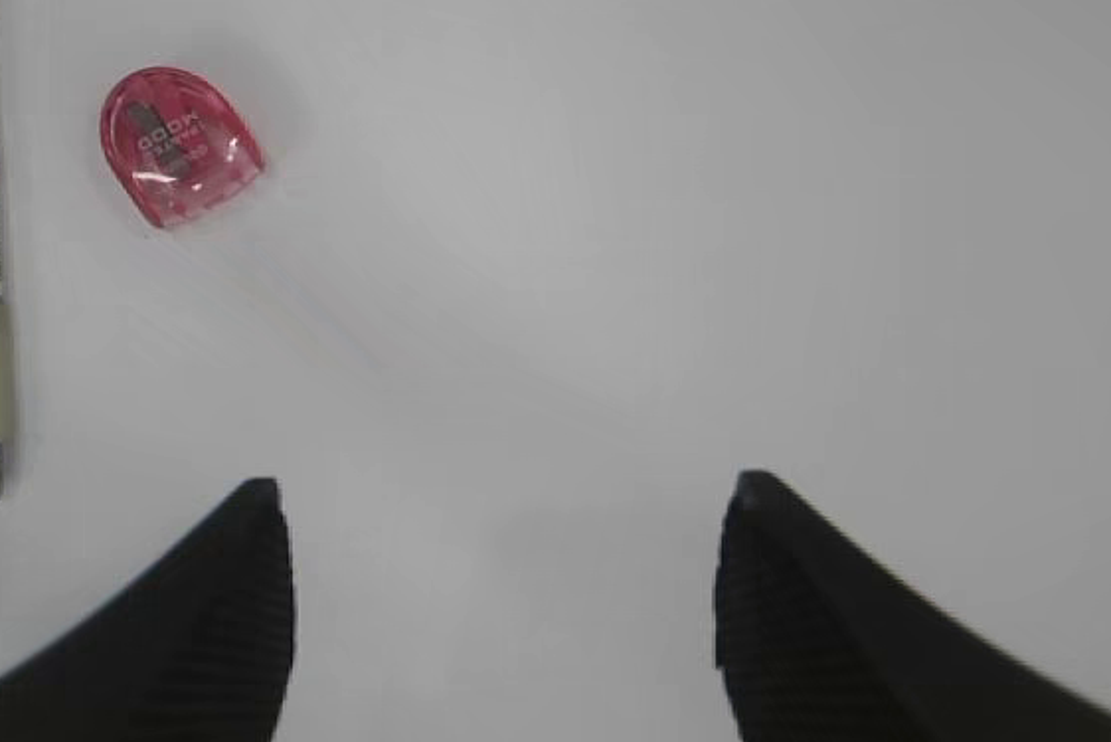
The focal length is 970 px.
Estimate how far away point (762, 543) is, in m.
0.104
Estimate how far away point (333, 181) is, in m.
0.295
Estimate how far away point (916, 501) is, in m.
0.343
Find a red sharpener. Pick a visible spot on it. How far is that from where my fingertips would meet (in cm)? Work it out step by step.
Where the fingertips would meet: pixel (502, 502), depth ≈ 12.1 cm
Red sharpener: pixel (178, 149), depth ≈ 27.1 cm
Forward = object depth − fingertip depth = 27.1 − 12.1 = 15.0 cm
Right of the fingertips ≈ -9.2 cm
Down from the fingertips ≈ -6.7 cm
Distance = √(forward² + right² + down²) = √(15.0² + (-9.2)² + (-6.7)²) = 18.8 cm
